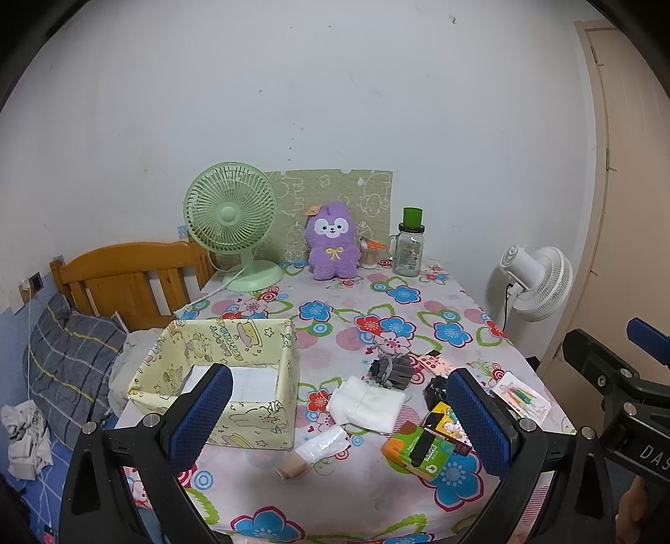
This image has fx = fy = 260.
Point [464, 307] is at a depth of 551 mm.
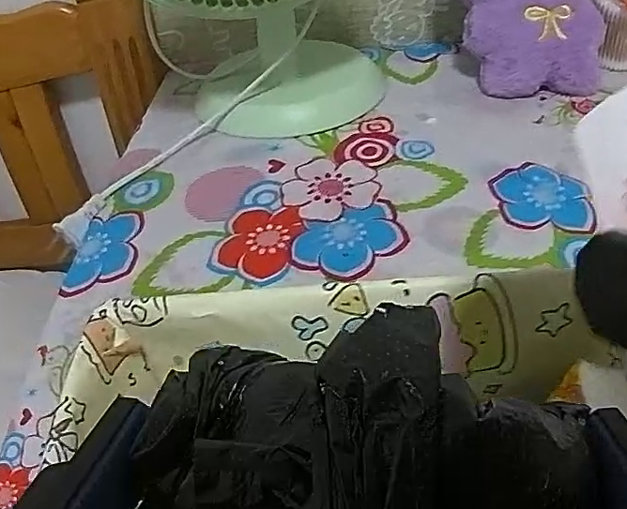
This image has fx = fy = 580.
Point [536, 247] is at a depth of 332 mm.
